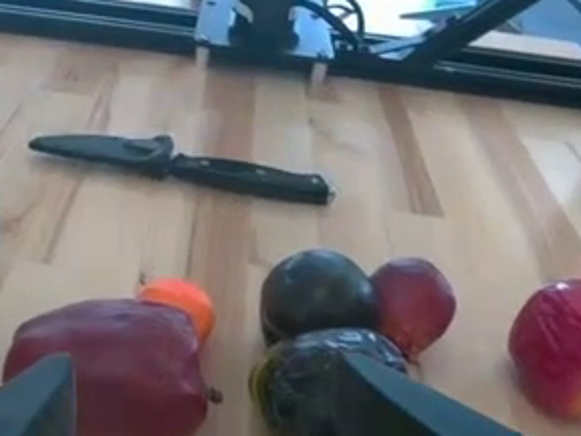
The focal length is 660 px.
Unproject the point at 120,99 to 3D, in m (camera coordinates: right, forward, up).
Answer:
(-0.138, 0.521, 0.096)

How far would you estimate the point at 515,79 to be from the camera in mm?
655

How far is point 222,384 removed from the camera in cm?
30.7

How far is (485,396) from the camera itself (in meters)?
0.34

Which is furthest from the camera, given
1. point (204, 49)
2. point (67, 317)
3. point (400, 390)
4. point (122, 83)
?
point (204, 49)

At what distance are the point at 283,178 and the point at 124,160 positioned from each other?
10.7 cm

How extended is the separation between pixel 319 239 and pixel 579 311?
0.15 metres

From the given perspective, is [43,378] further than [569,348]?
No

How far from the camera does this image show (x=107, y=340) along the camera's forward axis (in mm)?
244

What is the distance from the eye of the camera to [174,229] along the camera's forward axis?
1.304ft

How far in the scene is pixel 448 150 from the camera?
0.55 meters

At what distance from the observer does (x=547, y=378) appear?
0.33m

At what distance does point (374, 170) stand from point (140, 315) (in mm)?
284

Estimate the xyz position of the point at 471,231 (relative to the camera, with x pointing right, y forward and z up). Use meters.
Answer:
(0.115, 0.463, -0.010)

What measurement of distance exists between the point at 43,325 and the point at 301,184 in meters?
0.23

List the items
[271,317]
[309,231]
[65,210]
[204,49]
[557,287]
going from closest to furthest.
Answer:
[271,317] < [557,287] < [65,210] < [309,231] < [204,49]

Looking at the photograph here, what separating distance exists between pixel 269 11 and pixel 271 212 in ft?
0.82

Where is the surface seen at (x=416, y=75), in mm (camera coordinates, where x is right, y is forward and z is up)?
(110, 645, 129)

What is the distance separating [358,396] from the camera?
9.7 cm

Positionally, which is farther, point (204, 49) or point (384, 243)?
point (204, 49)

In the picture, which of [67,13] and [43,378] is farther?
[67,13]

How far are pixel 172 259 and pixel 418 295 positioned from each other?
13.6 cm

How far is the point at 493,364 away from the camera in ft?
1.19
